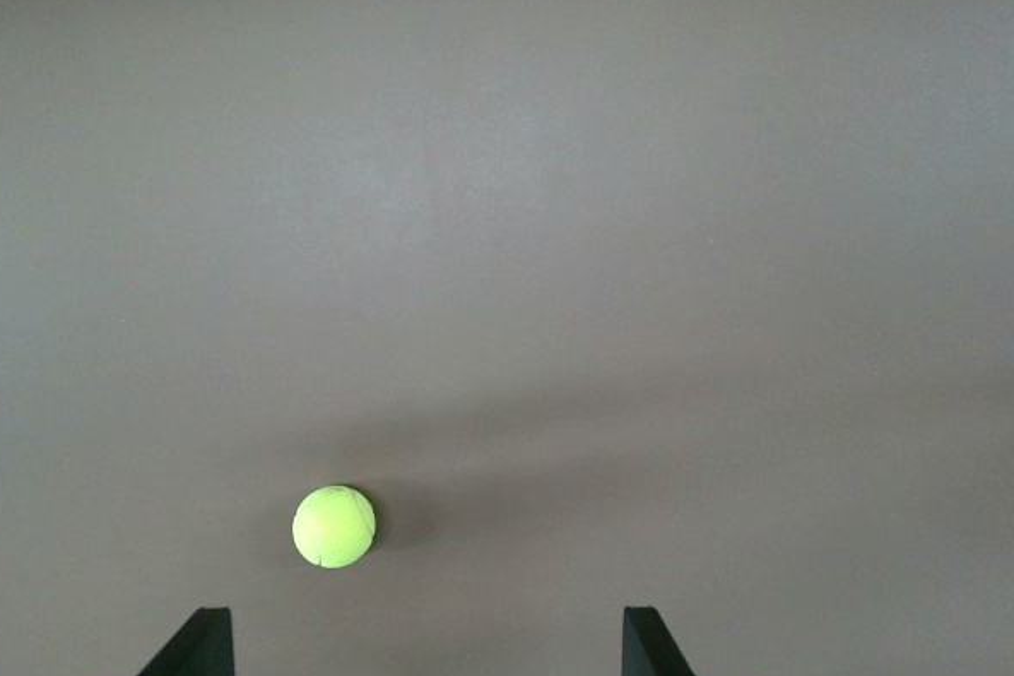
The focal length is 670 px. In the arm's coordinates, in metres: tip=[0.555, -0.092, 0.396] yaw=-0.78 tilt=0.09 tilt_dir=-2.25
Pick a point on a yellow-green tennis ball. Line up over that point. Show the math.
Yellow-green tennis ball: pixel (336, 517)
Going straight down, the gripper lands at: (455, 361)
Error right in the image ≈ -0.098 m
Error up in the image ≈ -0.115 m
Image right, in the arm's axes = (cos(yaw), sin(yaw)) = (cos(-0.78), sin(-0.78)) = (0.711, -0.703)
Image up, in the arm's axes = (-sin(yaw), cos(yaw)) = (0.703, 0.711)
Move = error right * image right + error up * image up = -0.098 * (0.711, -0.703) + (-0.115) * (0.703, 0.711) = (-0.151, -0.013) m
New position = tip + move = (0.555, -0.092) + (-0.151, -0.013) = (0.404, -0.105) m
Distance to move = sqrt((-0.151)^2 + (-0.013)^2) = 0.152 m
Lined up already (within 0.02 m)? 0.152 >= 0.02, so no
